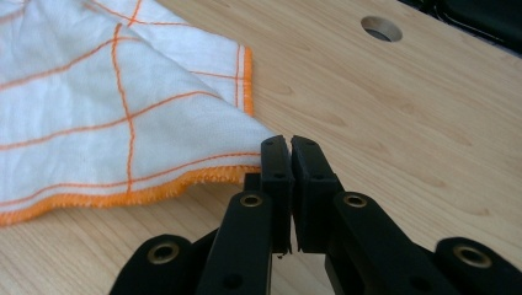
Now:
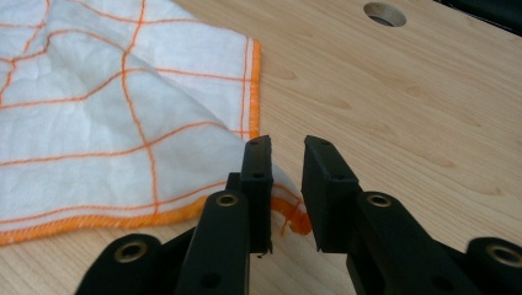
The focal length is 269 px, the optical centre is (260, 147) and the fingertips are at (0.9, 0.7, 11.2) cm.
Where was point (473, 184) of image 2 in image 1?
[462, 205]
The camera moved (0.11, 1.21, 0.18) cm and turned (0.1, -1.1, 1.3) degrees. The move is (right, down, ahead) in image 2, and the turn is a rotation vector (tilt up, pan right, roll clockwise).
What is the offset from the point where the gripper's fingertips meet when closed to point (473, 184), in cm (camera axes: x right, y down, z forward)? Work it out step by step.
In image 1: (462, 205)
Lens distortion: small
Corrected for the turn = (462, 205) rotated by (-0.1, 1.1, -1.3) degrees = (472, 202)
Shift in y = 202 − 184 = 18 px
Pixels from centre = 202 − 147 = 55 px
Depth = (focal length × move down − pixels from centre × move ahead) / shift = (269 × 1.21 − 55 × 0.18) / 18 = (325.49 − 9.9) / 18 = 315.59 / 18 = 17.5 cm
Right of the camera ≈ 14.0 cm
Down from the camera ≈ 2.5 cm
From the fingertips = (right, down, depth) − fingertips = (14.0, 2.5, 17.5) − (0.9, 0.7, 11.2) = (13.1, 1.8, 6.3) cm
Between the fingers? no
